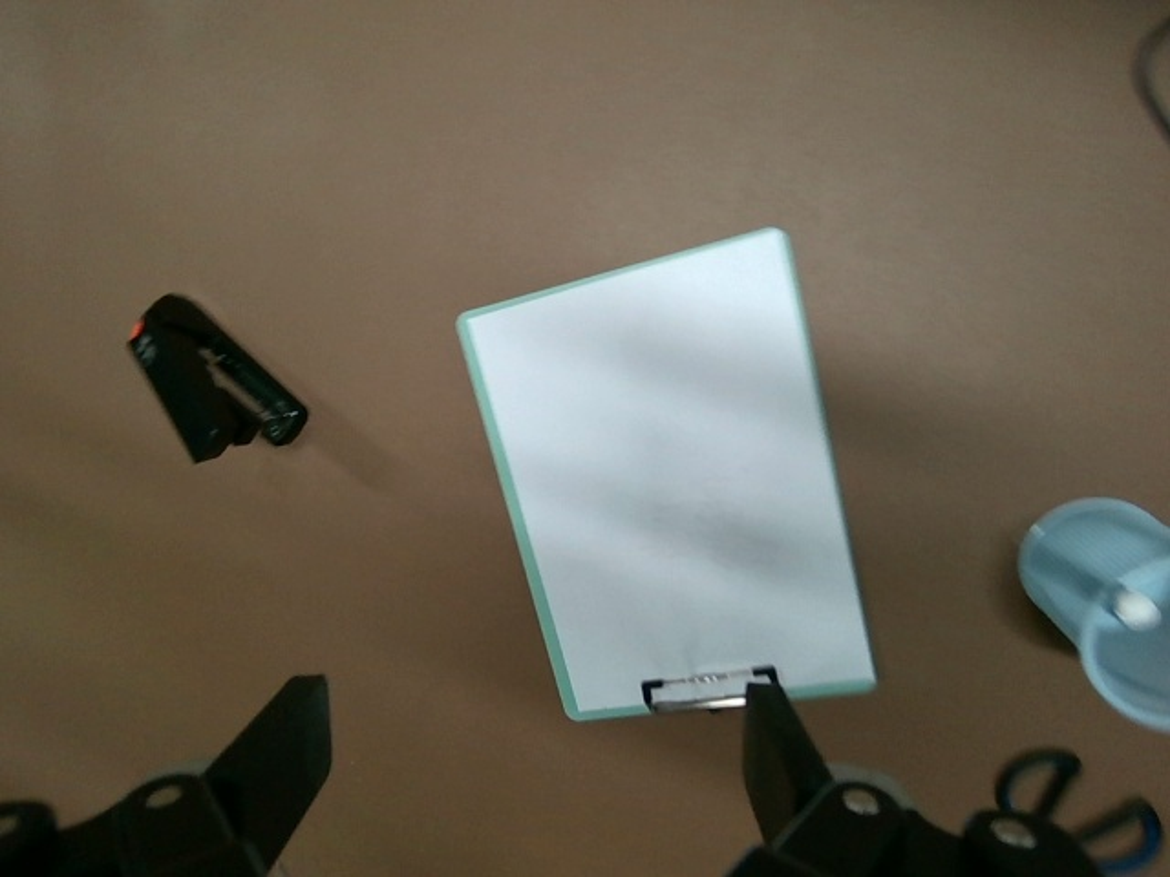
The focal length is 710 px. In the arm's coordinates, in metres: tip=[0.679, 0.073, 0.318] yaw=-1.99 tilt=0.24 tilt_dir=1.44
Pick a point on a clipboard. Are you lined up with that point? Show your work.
Clipboard: at (648, 397)
Going straight down, the gripper lands at: (676, 445)
Gap right in the picture: about -0.019 m
Gap up in the picture: about 0.032 m
Picture right, in the arm's axes = (cos(yaw), sin(yaw)) = (cos(-1.99), sin(-1.99)) = (-0.407, -0.913)
Picture up, in the arm's axes = (-sin(yaw), cos(yaw)) = (0.913, -0.407)
Move = gap right * picture right + gap up * picture up = -0.019 * (-0.407, -0.913) + 0.032 * (0.913, -0.407) = (0.037, 0.004) m
Goal = tip + move = (0.679, 0.073) + (0.037, 0.004) = (0.716, 0.077) m
Length of the move = sqrt(0.037^2 + 0.004^2) = 0.037 m
Lined up (within 0.02 m)? 0.037 >= 0.02, so no
